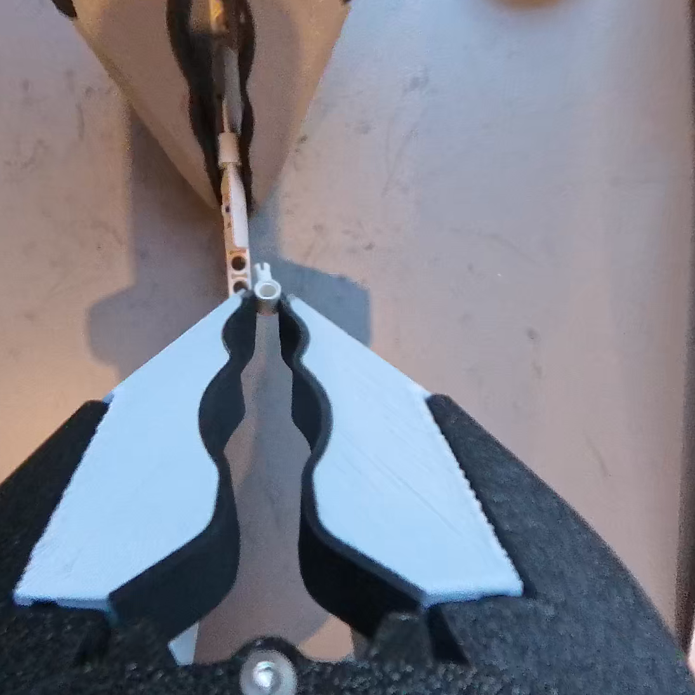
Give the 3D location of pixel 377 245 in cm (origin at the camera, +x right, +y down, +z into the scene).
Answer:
(0.8, -3.5, 17.8)

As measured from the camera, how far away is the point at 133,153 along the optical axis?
15.8 centimetres

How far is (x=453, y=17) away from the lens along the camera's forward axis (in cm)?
17.2

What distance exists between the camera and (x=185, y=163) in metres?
0.143

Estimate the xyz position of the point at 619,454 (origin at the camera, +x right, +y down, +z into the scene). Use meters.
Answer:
(0.097, 0.039, 0.206)

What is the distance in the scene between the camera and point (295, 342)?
0.124m

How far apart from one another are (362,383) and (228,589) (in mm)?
46

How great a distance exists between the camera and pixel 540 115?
0.599 ft

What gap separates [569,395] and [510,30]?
0.125 m

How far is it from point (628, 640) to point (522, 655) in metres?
0.013

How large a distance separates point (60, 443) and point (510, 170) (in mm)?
164

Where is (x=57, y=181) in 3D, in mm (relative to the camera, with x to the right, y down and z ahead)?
(-96, -55, 155)

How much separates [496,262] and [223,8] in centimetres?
12.0

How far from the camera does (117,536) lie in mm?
66

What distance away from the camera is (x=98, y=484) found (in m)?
0.073

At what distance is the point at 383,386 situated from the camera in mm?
102

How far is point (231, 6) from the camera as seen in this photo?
0.153 m
